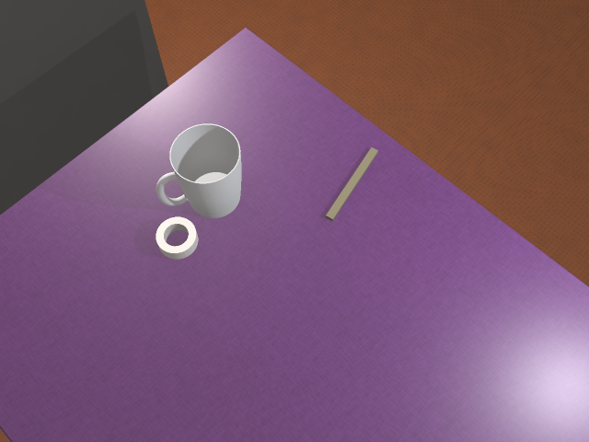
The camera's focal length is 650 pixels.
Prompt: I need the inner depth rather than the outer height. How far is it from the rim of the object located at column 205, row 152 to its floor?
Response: 10 cm

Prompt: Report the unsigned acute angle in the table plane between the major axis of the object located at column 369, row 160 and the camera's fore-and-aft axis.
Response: 32°

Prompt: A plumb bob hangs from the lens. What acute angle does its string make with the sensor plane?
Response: 63°

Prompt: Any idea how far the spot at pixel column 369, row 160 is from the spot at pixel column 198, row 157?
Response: 23 cm

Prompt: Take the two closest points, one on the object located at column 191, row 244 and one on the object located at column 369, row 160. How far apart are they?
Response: 17 cm

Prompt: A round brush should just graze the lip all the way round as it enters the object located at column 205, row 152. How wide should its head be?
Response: 8 cm

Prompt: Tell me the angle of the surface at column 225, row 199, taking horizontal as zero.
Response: 85°

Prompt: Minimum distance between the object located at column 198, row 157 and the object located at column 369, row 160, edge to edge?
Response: 12 cm

